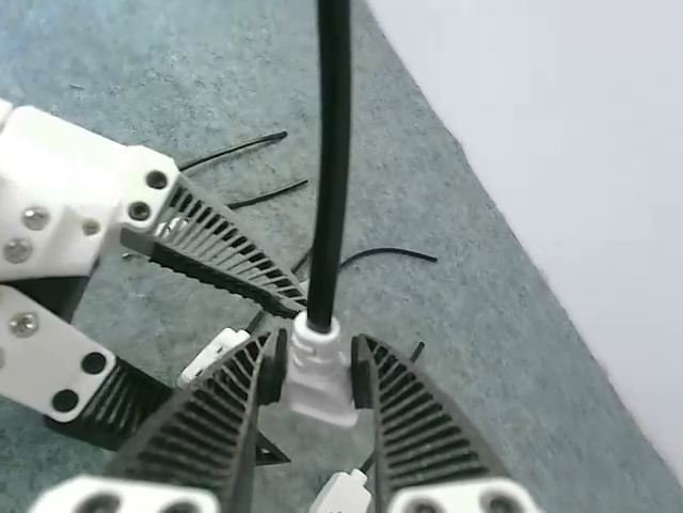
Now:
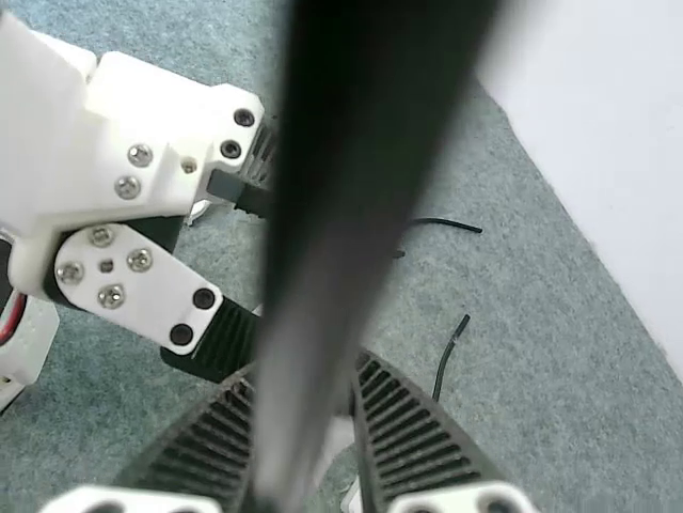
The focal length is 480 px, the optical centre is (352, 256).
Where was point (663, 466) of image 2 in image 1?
[605, 484]
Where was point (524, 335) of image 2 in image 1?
[476, 360]
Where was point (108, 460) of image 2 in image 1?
out of view
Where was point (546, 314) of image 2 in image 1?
[497, 340]
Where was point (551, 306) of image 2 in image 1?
[501, 331]
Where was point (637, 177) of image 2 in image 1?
[581, 209]
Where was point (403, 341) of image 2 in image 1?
hidden
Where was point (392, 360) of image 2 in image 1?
hidden
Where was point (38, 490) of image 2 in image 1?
out of view
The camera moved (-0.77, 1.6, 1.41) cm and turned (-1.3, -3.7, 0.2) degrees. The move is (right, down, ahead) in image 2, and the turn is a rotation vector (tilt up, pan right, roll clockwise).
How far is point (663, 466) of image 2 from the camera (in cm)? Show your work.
Same point in image 1: (605, 484)
Lens distortion: small
Corrected for the turn = (605, 484) rotated by (1.3, 3.7, -0.2) degrees = (644, 478)
Disparity in x = 644 - 663 = -19 px
Pixels from centre = 644 - 352 = 292 px
Depth = (focal length × move right - pixels from centre × move ahead) / disparity = (480 × (-0.77) - 292 × 1.41) / (-19) = (-369.6 - 411.72) / (-19) = -781.32 / (-19) = 41.1 cm
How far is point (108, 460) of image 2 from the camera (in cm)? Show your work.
Same point in image 1: out of view, so can't triangulate
Depth ≈ 27.1 cm
